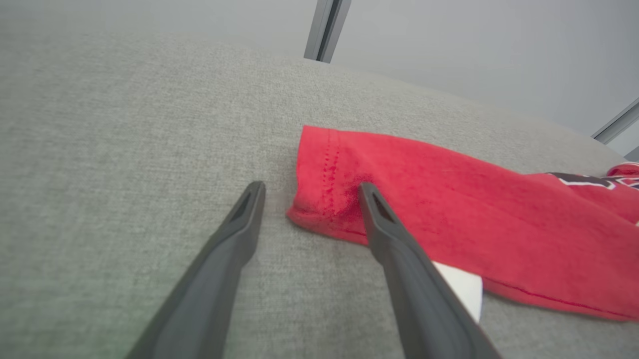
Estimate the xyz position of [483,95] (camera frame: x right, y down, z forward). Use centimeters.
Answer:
(45.4, -20.8, 65.2)

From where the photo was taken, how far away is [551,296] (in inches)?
4.43

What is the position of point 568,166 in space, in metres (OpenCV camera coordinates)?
(0.267, -0.005, 0.246)

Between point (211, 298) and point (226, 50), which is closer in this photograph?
point (211, 298)

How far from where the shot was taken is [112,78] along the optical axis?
14.3 centimetres

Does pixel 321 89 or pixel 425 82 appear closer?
pixel 321 89

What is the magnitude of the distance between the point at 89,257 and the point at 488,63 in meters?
0.775

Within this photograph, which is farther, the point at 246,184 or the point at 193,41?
the point at 193,41

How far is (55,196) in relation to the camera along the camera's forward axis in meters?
0.086

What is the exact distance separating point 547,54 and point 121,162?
2.830ft

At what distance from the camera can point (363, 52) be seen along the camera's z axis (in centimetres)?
55.1

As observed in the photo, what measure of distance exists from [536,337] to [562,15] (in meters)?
0.752

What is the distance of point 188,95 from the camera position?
0.149 m

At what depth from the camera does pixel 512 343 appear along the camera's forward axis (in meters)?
0.096

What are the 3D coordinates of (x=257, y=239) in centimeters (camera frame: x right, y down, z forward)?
(-2.2, 2.4, 8.6)

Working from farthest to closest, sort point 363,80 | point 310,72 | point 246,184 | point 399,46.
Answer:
point 399,46 → point 363,80 → point 310,72 → point 246,184

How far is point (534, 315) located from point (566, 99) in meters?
0.891

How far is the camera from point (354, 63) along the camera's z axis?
56.7 cm

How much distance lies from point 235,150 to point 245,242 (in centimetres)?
6.2

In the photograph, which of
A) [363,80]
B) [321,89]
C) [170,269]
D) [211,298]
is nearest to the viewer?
[211,298]

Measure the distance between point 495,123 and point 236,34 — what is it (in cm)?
48.3

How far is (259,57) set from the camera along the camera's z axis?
22.5 centimetres

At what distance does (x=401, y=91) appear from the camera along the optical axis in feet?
0.858
